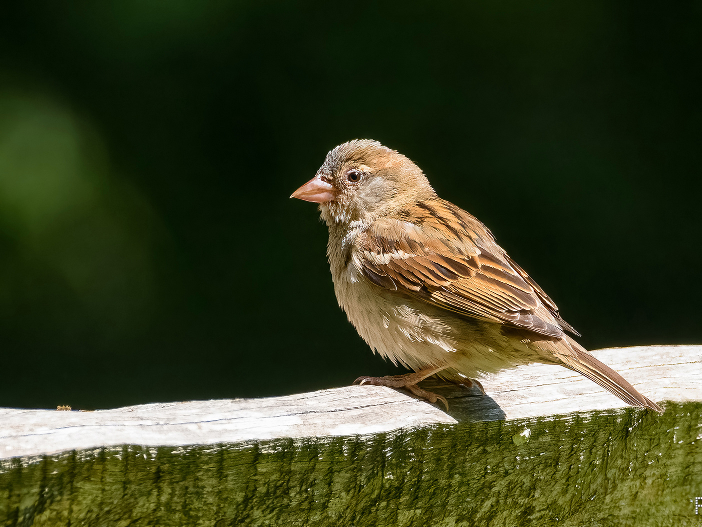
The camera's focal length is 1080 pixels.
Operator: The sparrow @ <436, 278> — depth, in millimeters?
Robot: 314
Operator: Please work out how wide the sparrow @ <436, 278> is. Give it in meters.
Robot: 0.060
